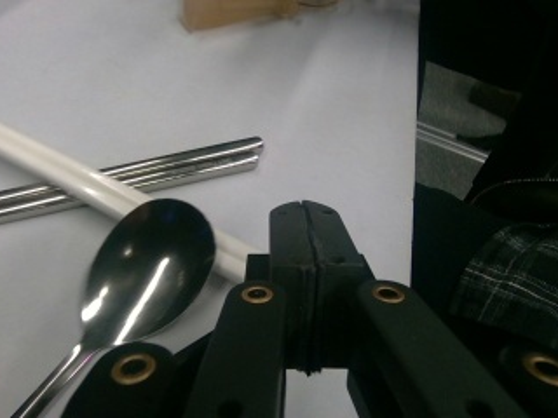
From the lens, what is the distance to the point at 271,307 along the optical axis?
66 millimetres

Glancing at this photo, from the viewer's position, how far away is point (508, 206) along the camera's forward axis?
1.202 feet

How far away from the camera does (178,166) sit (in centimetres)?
16.0

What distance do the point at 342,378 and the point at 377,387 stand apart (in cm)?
6.5

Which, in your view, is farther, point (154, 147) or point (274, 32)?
point (274, 32)

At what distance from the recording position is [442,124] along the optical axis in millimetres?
1379

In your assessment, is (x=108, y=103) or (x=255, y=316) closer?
(x=255, y=316)

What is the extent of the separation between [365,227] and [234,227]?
59 mm

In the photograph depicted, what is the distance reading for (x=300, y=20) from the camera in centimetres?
26.1

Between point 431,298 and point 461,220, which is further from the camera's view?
point 461,220

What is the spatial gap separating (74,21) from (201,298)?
0.580 ft

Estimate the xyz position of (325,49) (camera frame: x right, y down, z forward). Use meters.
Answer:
(0.030, -0.104, 0.246)

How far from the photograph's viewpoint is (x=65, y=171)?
0.466 ft

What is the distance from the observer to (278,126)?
0.641ft

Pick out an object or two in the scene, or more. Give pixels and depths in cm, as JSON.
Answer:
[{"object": "steel spoon", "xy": [150, 270], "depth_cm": 11.9}]

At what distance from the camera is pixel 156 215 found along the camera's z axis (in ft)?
0.413

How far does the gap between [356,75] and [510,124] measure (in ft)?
0.897

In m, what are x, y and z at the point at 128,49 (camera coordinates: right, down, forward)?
(-0.082, -0.087, 0.202)
